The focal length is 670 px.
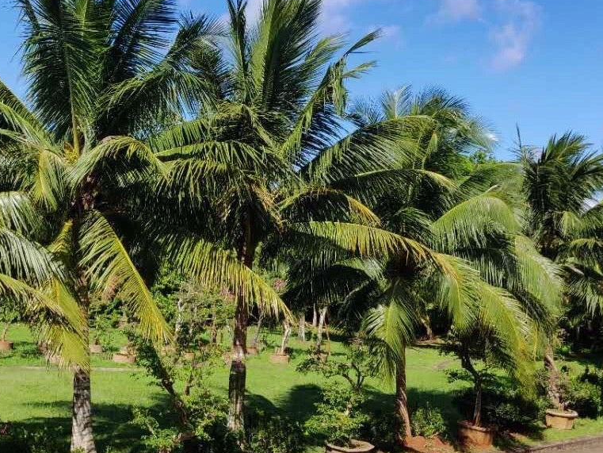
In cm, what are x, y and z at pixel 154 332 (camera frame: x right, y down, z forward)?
(-148, 106, 668)

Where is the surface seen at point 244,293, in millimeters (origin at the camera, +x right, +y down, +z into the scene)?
(-709, 821, 8296)

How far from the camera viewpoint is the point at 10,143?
712 cm

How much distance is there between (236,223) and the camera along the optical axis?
9833 millimetres

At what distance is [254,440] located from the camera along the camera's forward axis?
10252 mm

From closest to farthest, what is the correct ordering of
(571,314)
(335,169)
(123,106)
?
(123,106), (335,169), (571,314)

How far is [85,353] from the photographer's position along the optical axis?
682cm

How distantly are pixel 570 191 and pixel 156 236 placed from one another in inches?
385

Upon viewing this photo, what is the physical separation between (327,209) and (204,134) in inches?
85.7

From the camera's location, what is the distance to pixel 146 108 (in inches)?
330

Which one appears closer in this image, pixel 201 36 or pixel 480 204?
pixel 201 36

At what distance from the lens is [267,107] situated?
9.93 meters

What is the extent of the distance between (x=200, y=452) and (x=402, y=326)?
3.78 meters

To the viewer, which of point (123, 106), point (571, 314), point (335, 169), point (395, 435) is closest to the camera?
point (123, 106)

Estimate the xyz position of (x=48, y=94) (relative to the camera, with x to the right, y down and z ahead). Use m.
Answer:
(-3.11, -1.63, 8.05)

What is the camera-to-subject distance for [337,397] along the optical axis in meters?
11.0

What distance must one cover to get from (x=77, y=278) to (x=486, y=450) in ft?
30.1

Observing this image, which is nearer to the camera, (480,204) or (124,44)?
(124,44)

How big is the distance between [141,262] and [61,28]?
3.12m

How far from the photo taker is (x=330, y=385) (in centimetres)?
1105

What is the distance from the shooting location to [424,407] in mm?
15897

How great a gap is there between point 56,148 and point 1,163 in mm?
659

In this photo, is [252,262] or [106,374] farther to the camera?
[106,374]
